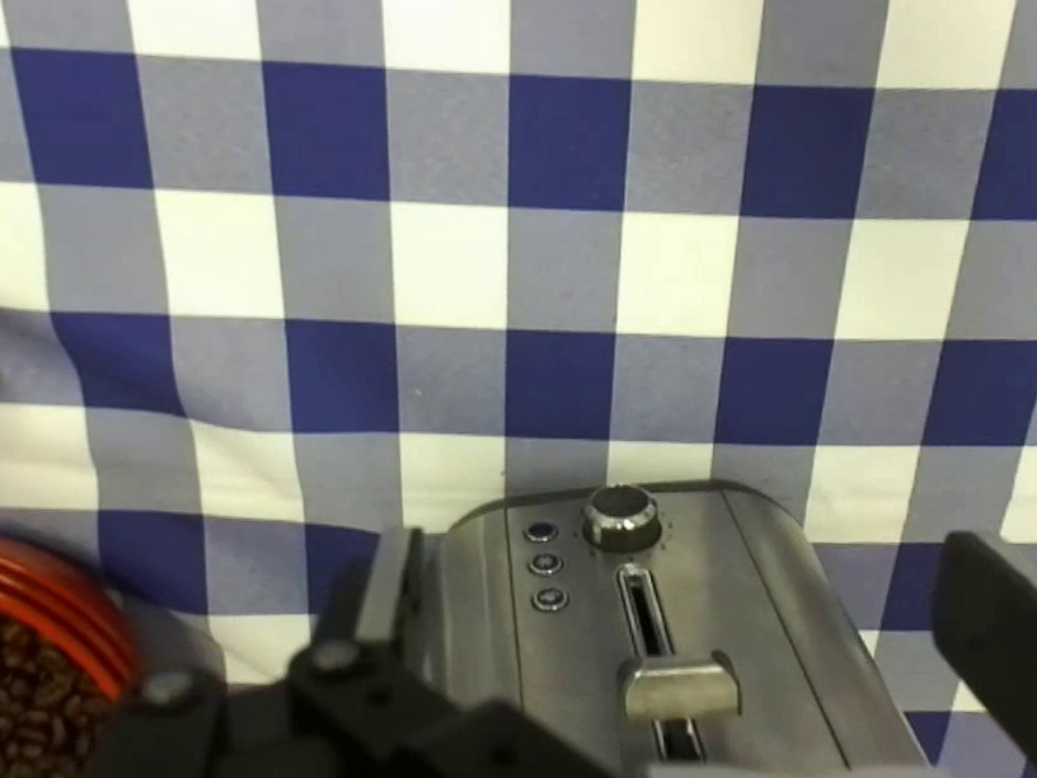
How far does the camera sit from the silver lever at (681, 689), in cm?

About 24.7 centimeters from the camera.

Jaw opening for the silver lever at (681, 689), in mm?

Roughly 16 millimeters.

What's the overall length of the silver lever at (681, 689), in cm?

3.0 centimeters, roughly.

